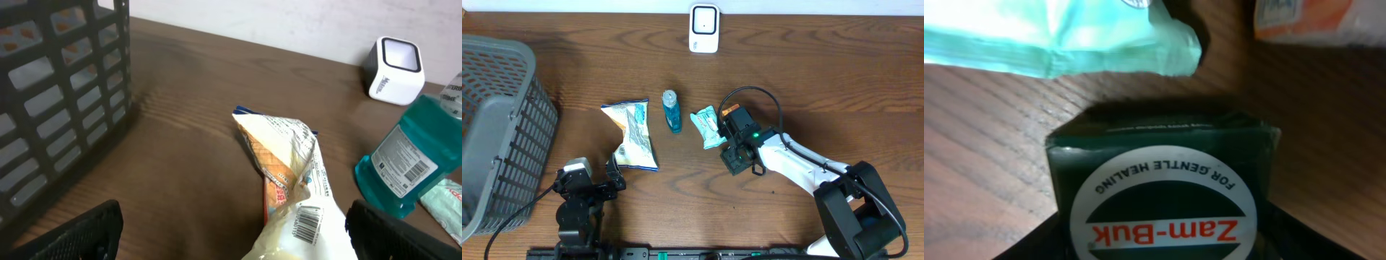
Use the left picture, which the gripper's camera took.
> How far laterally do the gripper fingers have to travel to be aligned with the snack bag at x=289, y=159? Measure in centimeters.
Right: 5.7 centimetres
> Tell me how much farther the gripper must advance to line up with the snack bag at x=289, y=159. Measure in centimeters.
Around 12.8 centimetres
